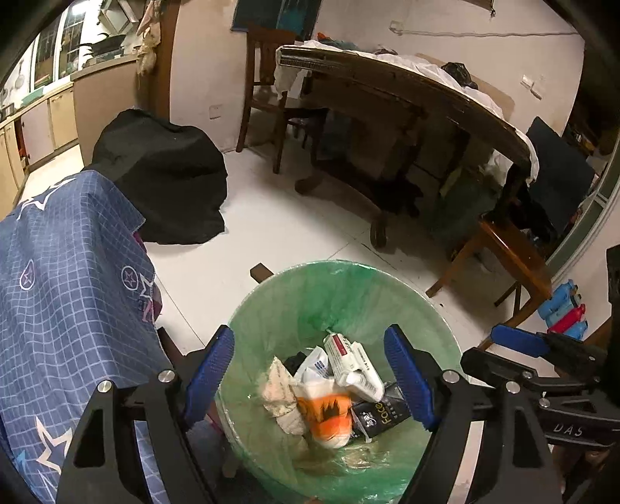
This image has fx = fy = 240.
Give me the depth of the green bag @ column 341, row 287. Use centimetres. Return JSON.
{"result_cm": 26.9}
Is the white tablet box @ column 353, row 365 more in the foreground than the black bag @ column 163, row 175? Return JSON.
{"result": true}
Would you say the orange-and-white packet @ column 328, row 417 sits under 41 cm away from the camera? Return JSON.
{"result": true}
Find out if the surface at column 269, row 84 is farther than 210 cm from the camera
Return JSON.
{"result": false}
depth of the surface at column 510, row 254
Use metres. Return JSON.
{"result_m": 0.578}
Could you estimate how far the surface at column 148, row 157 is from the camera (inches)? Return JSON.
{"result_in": 28.5}
